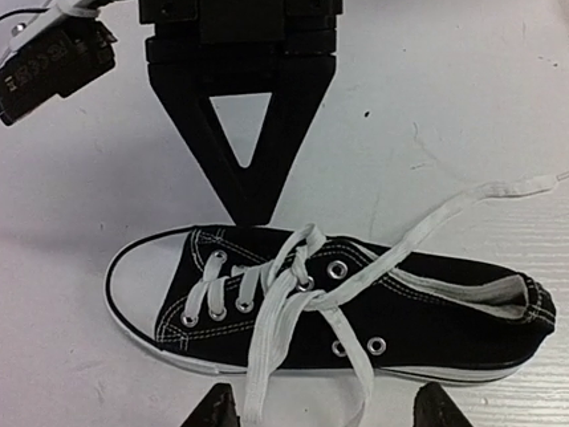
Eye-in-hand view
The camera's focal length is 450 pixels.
(1) How far left or right of the fingertips is the shoe located at (x=219, y=299)?
1) left: 0.058 metres 2) right: 0.058 metres
Solution: 1
(2) If the gripper moves 0.06 metres in the direction it points, is it still short of the shoe located at (x=219, y=299), or not?
1) Yes 2) No
Solution: 1
